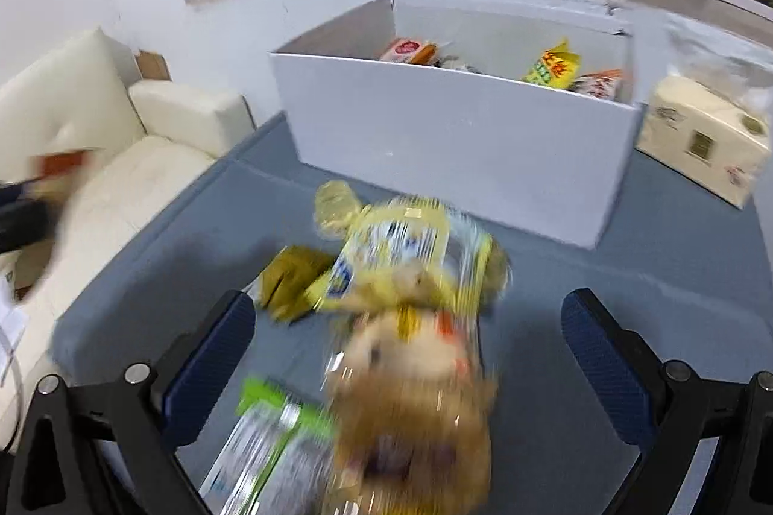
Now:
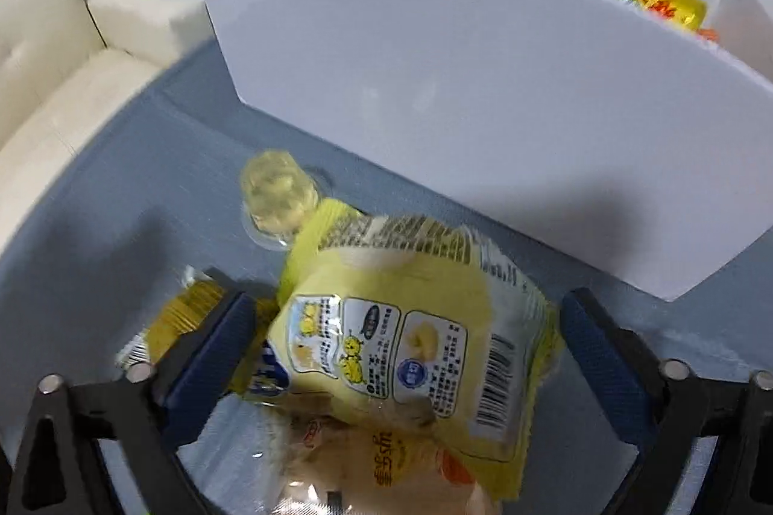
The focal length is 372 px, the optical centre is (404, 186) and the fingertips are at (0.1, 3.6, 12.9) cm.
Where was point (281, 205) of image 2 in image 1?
[339, 212]
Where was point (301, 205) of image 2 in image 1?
[350, 213]
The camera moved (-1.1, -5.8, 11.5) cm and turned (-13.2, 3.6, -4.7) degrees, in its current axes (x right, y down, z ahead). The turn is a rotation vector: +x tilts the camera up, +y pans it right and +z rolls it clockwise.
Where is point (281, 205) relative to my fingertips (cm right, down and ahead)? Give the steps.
In image 1: (339, 212)
Lens distortion: small
Corrected for the turn = (339, 212) rotated by (13.2, -3.6, 4.7) degrees = (315, 119)
Shift in y = 119 - 205 = -86 px
Pixels from centre = 119 - 186 = -67 px
Depth = (focal length × move down - pixels from centre × move ahead) / shift = (372 × (-5.8) - (-67) × 11.5) / (-86) = (-2157.6 - (-770.5)) / (-86) = -1387.1 / (-86) = 16.1 cm
Right of the camera ≈ -5.6 cm
Down from the camera ≈ 0.9 cm
Offset = (right, down, depth) - fingertips = (-5.6, 0.9, 16.1) - (0.1, 3.6, 12.9) = (-5.7, -2.7, 3.2) cm
Between the fingers? no
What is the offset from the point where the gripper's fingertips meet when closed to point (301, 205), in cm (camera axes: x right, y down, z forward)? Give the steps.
In image 1: (350, 213)
Lens distortion: small
Corrected for the turn = (350, 213) rotated by (13.2, -3.6, 4.7) degrees = (327, 121)
Shift in y = 121 - 205 = -84 px
Pixels from centre = 121 - 186 = -65 px
Depth = (focal length × move down - pixels from centre × move ahead) / shift = (372 × (-5.8) - (-65) × 11.5) / (-84) = (-2157.6 - (-747.5)) / (-84) = -1410.1 / (-84) = 16.8 cm
Right of the camera ≈ -4.8 cm
Down from the camera ≈ 0.9 cm
Offset = (right, down, depth) - fingertips = (-4.8, 0.9, 16.8) - (0.1, 3.6, 12.9) = (-4.9, -2.7, 3.9) cm
Between the fingers? no
